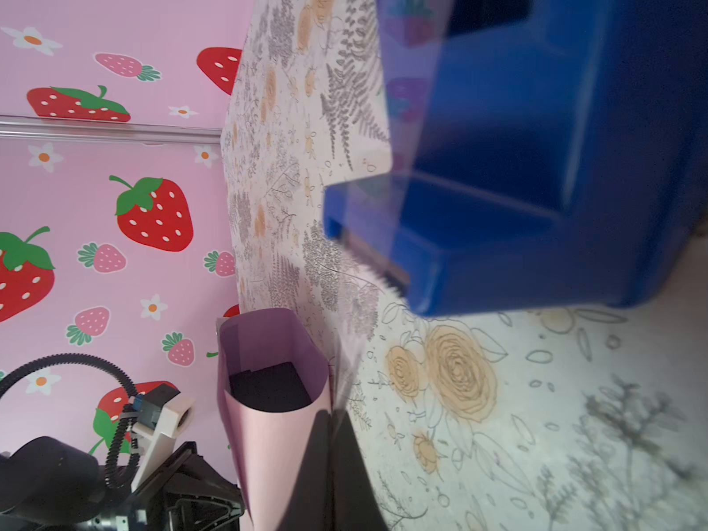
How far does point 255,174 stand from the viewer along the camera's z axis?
0.442 metres

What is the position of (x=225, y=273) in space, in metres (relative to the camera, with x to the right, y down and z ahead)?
(-0.366, 0.020, 0.816)

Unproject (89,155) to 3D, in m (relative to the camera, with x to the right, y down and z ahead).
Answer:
(-0.634, -0.247, 0.660)

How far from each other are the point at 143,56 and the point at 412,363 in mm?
617

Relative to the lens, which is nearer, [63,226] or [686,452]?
[686,452]

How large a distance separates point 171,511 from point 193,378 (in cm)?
56.0

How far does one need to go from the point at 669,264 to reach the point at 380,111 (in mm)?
132

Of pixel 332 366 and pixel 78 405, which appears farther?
pixel 78 405

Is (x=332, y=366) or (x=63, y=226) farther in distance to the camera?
(x=63, y=226)

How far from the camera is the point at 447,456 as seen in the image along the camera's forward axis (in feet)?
0.488

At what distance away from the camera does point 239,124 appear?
0.509 m

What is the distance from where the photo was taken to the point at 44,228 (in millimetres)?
624

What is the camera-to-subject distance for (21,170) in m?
0.602

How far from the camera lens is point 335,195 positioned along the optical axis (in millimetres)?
74

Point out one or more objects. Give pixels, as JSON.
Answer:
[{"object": "gift box", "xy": [270, 386]}]

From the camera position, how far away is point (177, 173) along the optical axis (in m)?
0.752

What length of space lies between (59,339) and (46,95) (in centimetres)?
49.0

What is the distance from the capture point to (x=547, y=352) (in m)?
0.102
